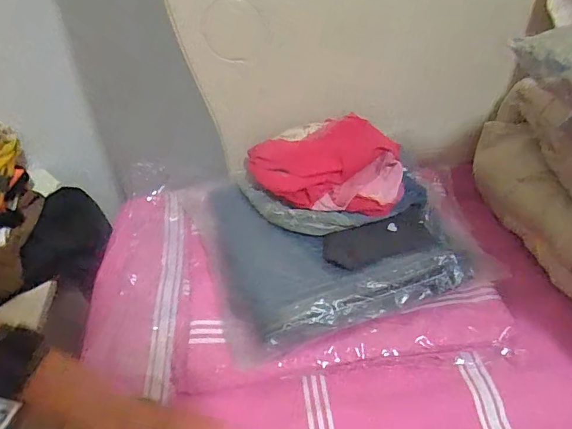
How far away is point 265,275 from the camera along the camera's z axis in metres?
0.544

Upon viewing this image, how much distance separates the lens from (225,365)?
0.506 meters

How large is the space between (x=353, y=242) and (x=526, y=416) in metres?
0.267

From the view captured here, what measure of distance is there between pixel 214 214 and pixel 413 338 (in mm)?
317

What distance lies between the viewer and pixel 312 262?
532 millimetres

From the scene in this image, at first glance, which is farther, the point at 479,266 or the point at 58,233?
the point at 58,233

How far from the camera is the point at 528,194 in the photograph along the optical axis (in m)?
0.585

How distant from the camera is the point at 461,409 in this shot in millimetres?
475

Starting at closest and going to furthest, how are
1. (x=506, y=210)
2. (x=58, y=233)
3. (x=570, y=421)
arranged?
(x=570, y=421) < (x=506, y=210) < (x=58, y=233)

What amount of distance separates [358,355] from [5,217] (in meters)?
0.590

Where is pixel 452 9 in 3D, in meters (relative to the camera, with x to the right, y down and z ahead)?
(0.246, -0.304, 0.660)

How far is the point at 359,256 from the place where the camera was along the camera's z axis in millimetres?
540

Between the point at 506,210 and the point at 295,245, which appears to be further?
the point at 506,210

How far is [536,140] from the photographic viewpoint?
0.600m

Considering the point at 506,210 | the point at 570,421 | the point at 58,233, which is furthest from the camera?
the point at 58,233

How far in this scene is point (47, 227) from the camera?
29.80 inches

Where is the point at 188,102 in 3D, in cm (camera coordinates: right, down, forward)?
(-13.2, -15.2, 61.9)

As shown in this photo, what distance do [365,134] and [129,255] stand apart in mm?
363

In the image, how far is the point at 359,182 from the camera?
567mm

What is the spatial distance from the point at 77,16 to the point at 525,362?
69.8 centimetres

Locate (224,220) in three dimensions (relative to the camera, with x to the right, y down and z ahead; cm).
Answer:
(-8.5, 0.8, 63.2)

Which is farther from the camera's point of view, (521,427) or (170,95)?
(170,95)

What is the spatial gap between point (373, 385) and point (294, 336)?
10.2 centimetres
